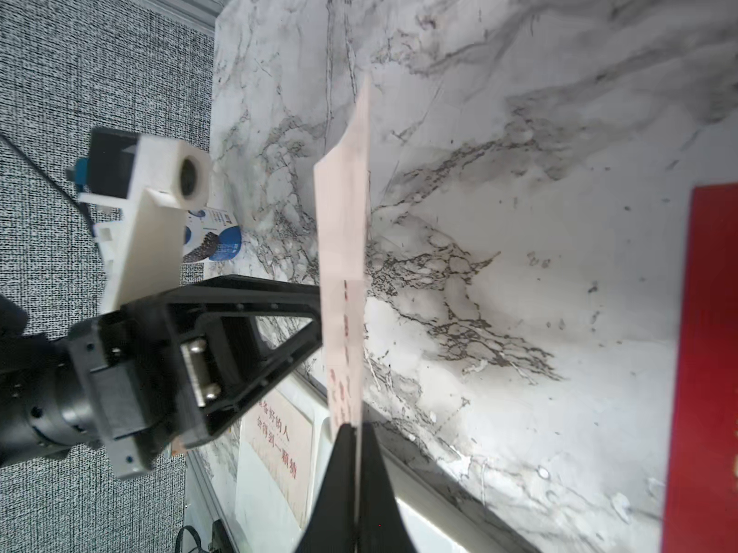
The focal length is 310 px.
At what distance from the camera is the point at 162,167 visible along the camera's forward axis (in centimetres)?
13.0

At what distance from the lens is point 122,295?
137mm

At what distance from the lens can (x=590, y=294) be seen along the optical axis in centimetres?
13.1

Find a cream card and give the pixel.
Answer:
(342,229)

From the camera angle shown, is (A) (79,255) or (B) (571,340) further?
(A) (79,255)

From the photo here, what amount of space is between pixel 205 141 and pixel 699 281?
675mm

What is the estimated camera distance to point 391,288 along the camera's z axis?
0.697ft

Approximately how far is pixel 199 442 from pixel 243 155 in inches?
13.98

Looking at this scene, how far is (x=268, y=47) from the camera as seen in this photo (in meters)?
0.34

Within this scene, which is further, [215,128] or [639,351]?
[215,128]

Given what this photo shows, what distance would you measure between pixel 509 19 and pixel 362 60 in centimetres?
11.4

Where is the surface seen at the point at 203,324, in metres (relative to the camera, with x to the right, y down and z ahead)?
(-0.075, 0.020, 0.138)

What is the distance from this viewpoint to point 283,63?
0.32 m

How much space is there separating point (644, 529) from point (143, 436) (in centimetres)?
19.4

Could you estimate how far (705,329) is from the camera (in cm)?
10.7

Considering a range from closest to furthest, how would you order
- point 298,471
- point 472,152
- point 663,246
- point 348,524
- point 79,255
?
1. point 348,524
2. point 663,246
3. point 472,152
4. point 298,471
5. point 79,255

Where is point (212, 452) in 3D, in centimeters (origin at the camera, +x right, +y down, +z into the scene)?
(-26.1, 27.3, 51.4)

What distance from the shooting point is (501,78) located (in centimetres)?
15.6
